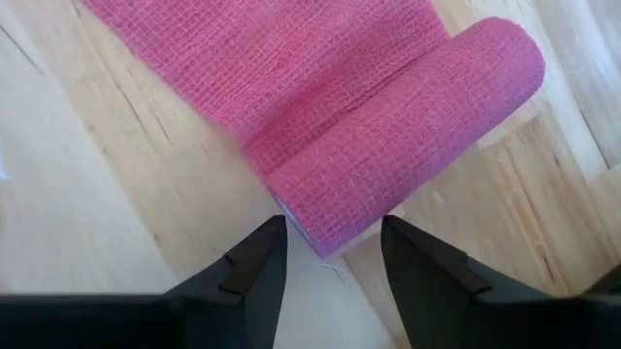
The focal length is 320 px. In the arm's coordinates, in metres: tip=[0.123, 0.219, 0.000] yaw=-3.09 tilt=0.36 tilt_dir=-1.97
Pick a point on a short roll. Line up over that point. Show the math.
Short roll: pixel (408, 165)
Where the gripper would land: (340, 226)
Gap right in the image ~ 0.016 m
Gap up in the image ~ 0.021 m
Image right, in the arm's axes = (cos(yaw), sin(yaw)) = (cos(-3.09), sin(-3.09)) = (-0.999, -0.052)
Image up, in the arm's axes = (-sin(yaw), cos(yaw)) = (0.052, -0.999)
Move = gap right * image right + gap up * image up = 0.016 * (-0.999, -0.052) + 0.021 * (0.052, -0.999) = (-0.015, -0.022) m
Goal = tip + move = (0.123, 0.219) + (-0.015, -0.022) = (0.108, 0.197) m
Length of the move = sqrt((-0.015)**2 + (-0.022)**2) = 0.027 m
Lined up before moving (within 0.02 m)? 0.027 >= 0.02, so no
